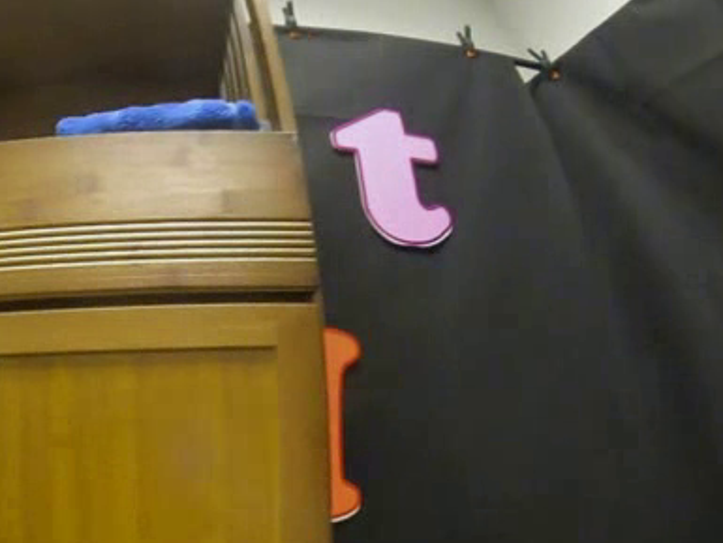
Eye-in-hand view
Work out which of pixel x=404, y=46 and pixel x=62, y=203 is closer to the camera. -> pixel x=62, y=203
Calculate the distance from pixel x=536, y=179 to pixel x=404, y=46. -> roughly 44.1cm
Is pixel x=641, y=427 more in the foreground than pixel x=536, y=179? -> yes
